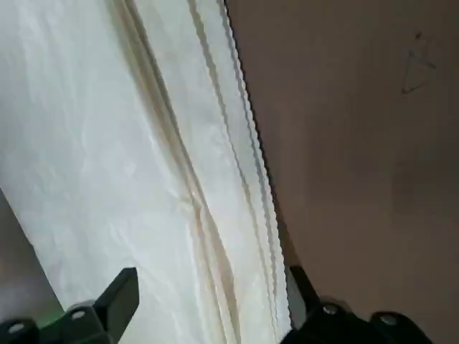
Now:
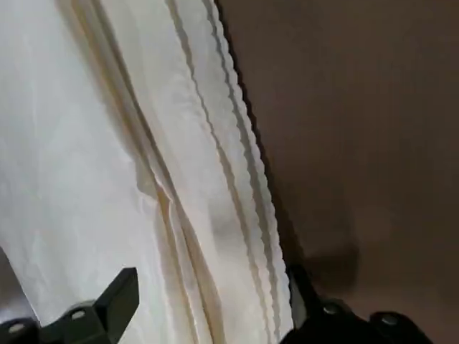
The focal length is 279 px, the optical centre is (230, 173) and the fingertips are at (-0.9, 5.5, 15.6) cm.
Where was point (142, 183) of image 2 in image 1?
[182, 195]
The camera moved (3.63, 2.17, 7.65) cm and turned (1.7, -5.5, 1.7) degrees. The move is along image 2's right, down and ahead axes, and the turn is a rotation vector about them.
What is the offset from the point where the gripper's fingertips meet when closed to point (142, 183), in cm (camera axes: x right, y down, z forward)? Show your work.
Match in image 1: (182, 195)
Lens distortion: small
With the camera's turn undone = (182, 195) rotated by (-1.7, 5.5, -1.7) degrees = (210, 204)
Disparity in x = 210 - 142 = 68 px
Pixels from centre = 210 - 230 = -20 px
Depth = (focal length × move right - pixels from centre × move ahead) / disparity = (279 × 3.63 - (-20) × 7.65) / 68 = (1012.77 - (-153)) / 68 = 1165.77 / 68 = 17.1 cm
Right of the camera = (x - centre x) × depth / focal length = (142 - 230) × 17.1 / 279 = -5.4 cm
Down from the camera = (y - centre y) × depth / focal length = (183 - 173) × 17.1 / 279 = 0.6 cm
Offset = (right, down, depth) - fingertips = (-5.4, 0.6, 17.1) - (-0.9, 5.5, 15.6) = (-4.5, -4.9, 1.5) cm
Is that point where the fingertips would close? no
